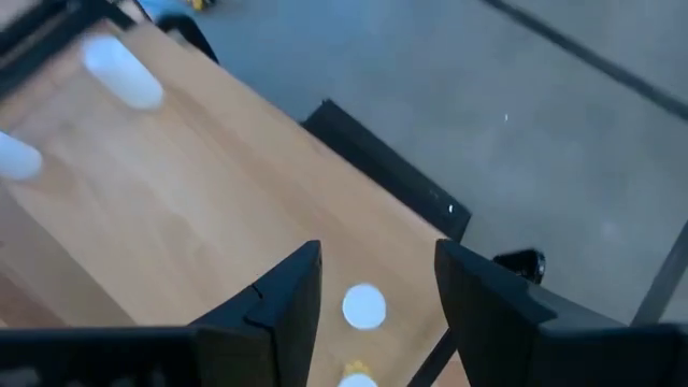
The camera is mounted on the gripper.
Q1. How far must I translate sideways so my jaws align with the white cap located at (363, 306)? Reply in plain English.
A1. The side offset from the fingertips to the white cap located at (363, 306) works out to 3 mm to the left.

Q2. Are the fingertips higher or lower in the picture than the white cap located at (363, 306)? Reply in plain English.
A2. The fingertips are higher in the picture.

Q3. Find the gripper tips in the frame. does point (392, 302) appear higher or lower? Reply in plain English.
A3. In the frame, point (392, 302) appears lower than the gripper tips.

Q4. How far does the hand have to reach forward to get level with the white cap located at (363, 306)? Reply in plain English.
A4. Along the gripper's pointing direction, the white cap located at (363, 306) lies ahead of the fingertips by 77 mm.

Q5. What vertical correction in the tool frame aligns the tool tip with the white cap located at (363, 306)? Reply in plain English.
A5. From the hand camera's perspective, the white cap located at (363, 306) is offset from the gripper centerline by 82 mm down.

